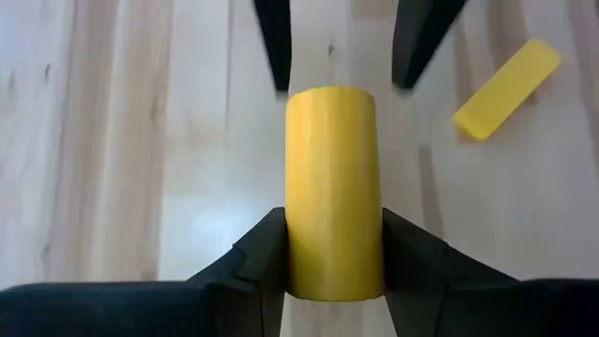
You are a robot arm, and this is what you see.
What is the length of the yellow block near (333, 214) at its widest or tallest, whichever is longer? Round it. around 2 inches
How wide does the yellow block near (333, 214) measure? Round it. around 1 inch
